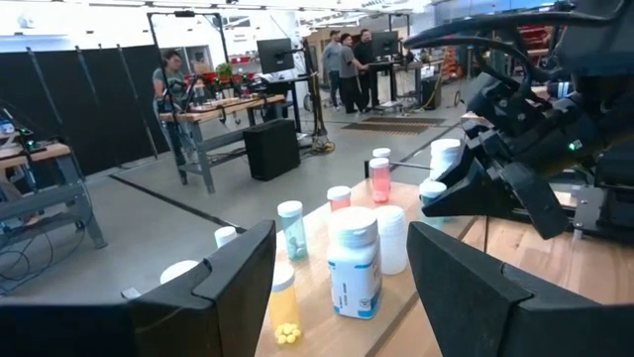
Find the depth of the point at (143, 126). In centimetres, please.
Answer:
The point at (143, 126) sits about 436.4 cm away.
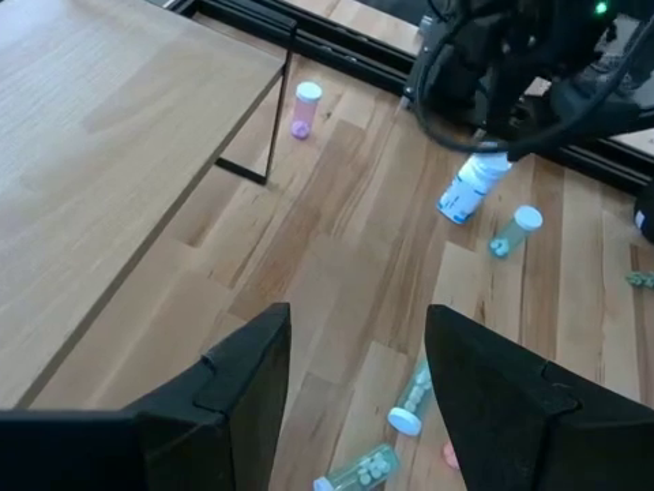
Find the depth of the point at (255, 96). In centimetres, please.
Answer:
The point at (255, 96) sits about 31.4 cm away.
